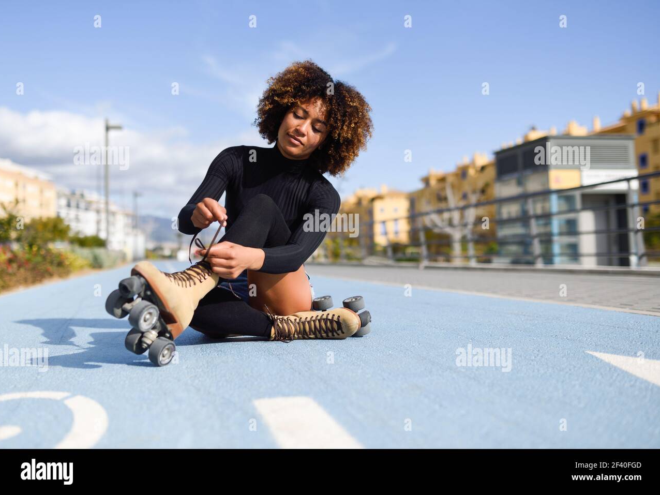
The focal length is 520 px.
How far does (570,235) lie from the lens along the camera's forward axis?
806 cm

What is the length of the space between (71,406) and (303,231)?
1328 mm

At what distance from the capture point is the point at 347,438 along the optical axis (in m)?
1.33

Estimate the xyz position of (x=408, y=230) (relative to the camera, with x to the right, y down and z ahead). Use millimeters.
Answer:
(1993, -421, 13199)

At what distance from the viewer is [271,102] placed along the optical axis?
3.08 meters

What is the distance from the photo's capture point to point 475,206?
35.6 feet

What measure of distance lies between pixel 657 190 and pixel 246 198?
45421mm

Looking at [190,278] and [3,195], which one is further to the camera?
[3,195]

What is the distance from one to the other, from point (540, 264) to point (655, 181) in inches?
1511

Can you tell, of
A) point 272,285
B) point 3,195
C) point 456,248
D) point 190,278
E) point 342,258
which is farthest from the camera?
point 3,195

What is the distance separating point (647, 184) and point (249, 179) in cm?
4809

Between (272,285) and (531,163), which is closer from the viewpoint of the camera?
(272,285)

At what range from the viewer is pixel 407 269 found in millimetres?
12715

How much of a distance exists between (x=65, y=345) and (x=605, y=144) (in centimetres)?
2673

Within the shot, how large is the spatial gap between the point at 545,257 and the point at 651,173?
2391 mm

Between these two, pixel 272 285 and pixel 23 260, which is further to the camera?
pixel 23 260

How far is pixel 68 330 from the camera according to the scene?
11.6 ft

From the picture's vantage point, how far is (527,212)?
963cm

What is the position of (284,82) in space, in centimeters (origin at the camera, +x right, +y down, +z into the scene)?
(-26, -95, 299)

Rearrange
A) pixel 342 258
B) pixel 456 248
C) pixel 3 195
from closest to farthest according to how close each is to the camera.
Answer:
pixel 456 248, pixel 342 258, pixel 3 195

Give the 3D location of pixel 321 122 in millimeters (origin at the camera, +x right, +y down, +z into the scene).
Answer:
(-45, -694, 2891)

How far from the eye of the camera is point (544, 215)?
8829mm

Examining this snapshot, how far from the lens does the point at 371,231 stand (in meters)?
16.9
